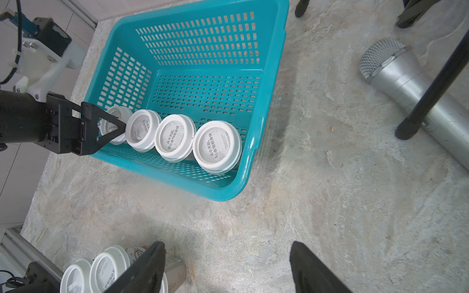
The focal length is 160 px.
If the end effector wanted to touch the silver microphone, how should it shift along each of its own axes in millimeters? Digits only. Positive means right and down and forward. 202, -84, 165
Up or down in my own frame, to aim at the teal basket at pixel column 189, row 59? up
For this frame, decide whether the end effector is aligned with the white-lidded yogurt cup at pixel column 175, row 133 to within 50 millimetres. No.
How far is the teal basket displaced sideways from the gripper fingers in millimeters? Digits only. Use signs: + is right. -85
